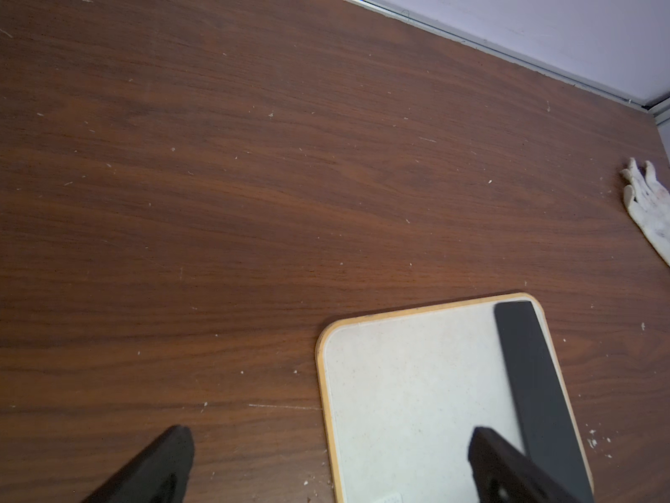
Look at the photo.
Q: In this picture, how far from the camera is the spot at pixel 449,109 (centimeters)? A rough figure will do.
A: 35 centimeters
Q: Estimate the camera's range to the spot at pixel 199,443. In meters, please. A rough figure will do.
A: 0.17 meters
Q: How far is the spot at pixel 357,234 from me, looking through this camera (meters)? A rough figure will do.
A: 0.26 meters
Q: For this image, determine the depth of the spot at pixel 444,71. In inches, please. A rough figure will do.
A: 15 inches
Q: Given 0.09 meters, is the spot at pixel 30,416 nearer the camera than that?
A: No
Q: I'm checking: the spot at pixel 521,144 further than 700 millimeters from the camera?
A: No
